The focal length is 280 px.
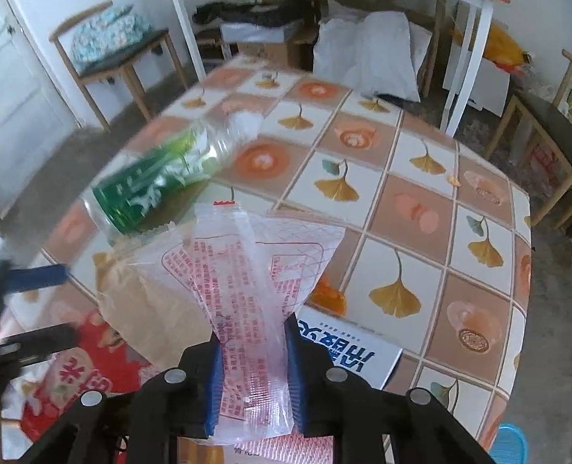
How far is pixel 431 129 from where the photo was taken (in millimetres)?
392

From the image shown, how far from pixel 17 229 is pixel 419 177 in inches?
68.31

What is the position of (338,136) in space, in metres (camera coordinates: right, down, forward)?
(0.076, -0.136, 0.380)

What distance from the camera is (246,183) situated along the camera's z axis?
337 millimetres

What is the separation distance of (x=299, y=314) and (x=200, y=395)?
11.9cm

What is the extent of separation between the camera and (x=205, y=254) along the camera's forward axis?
4.72 inches

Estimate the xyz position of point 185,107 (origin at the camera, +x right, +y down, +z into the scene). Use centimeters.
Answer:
(-17.3, -22.9, 44.9)

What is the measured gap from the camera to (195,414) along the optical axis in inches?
2.47

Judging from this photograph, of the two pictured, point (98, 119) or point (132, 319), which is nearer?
point (132, 319)

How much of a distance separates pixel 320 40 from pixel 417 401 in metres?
1.303

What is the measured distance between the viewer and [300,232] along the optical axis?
134mm

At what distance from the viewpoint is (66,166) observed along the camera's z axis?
3.877 feet

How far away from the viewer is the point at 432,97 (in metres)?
1.272

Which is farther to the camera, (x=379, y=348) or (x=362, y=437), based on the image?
(x=379, y=348)

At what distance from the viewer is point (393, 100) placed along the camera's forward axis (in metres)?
1.241

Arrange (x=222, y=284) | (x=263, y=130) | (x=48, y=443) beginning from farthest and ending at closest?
1. (x=263, y=130)
2. (x=222, y=284)
3. (x=48, y=443)

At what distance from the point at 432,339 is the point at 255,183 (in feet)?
0.859

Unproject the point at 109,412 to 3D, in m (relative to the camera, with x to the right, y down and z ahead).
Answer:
(-0.049, 0.051, 0.056)

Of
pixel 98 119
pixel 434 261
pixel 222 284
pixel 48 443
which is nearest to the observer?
pixel 48 443

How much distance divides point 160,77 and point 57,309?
175.8 centimetres

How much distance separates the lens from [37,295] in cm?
25.7

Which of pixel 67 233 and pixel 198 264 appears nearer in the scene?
pixel 198 264
